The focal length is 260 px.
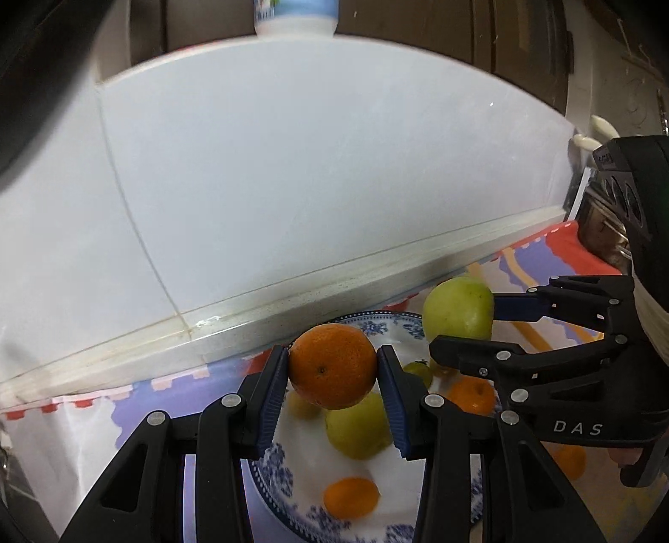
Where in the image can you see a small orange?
(569, 462)

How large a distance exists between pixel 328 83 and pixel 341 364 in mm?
161

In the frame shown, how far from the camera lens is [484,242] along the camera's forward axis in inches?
11.68

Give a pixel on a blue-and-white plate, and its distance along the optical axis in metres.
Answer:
(276,477), 0.135 metres

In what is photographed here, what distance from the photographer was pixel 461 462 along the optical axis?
44 millimetres

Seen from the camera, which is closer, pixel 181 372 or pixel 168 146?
pixel 168 146

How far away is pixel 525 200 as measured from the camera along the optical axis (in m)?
0.318

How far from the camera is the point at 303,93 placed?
0.133 metres

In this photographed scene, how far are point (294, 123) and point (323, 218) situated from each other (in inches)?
2.98

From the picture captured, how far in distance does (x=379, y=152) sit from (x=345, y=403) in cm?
16.9

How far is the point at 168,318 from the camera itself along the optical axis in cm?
18.3

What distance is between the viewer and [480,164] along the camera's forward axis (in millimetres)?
233

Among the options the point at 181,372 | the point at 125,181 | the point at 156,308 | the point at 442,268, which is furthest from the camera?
the point at 442,268

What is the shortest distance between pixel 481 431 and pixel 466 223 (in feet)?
0.889

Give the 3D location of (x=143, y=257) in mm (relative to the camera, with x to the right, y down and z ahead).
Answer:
(-132, -12, 146)

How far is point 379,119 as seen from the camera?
0.164m

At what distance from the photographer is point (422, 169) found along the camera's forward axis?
0.678 feet

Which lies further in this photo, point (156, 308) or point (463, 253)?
point (463, 253)

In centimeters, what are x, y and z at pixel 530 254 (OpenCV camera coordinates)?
(31.5, -3.2, 33.3)
